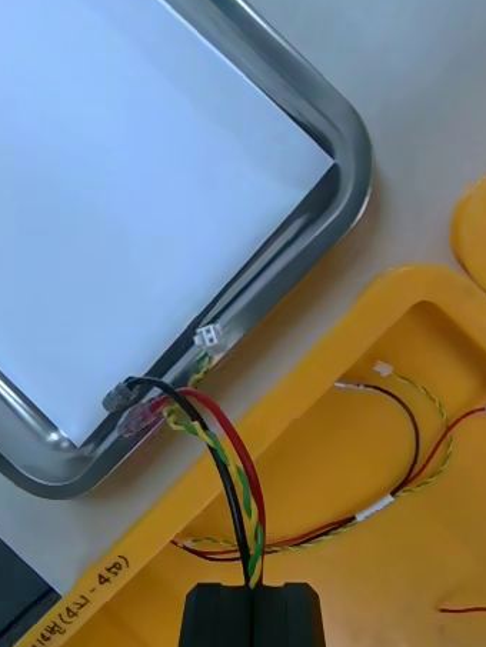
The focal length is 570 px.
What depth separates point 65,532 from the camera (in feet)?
1.15

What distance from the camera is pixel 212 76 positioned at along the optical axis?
0.889 feet

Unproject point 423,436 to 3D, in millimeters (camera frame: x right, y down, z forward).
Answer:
(94, 59, 292)

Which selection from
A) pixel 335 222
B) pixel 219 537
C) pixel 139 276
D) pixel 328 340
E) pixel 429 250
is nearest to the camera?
pixel 328 340

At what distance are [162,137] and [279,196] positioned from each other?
65 millimetres

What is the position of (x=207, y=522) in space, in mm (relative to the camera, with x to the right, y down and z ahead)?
(-20, 114, 323)

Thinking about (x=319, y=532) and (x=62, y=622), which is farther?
(x=319, y=532)

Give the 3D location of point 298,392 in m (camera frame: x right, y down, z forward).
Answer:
(0.023, 0.028, 0.230)

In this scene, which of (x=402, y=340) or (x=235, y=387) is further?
(x=235, y=387)

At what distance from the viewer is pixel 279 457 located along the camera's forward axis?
12.13 inches

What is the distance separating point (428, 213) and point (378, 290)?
79 mm

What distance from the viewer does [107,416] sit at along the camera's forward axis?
31.5cm

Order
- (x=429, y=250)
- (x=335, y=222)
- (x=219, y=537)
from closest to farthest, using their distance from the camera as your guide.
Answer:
(x=335, y=222)
(x=429, y=250)
(x=219, y=537)

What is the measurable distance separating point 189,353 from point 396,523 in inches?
5.77

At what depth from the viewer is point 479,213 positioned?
204 millimetres

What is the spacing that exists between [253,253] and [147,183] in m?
0.06

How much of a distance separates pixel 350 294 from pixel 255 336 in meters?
0.06

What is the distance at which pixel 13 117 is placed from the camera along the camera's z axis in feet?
0.96

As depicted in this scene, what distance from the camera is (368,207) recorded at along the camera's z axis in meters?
0.28

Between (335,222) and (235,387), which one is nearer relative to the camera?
(335,222)

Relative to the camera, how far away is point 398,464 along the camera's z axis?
11.70 inches

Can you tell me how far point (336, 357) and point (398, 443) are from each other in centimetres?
9.7

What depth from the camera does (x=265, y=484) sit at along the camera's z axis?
0.31 metres
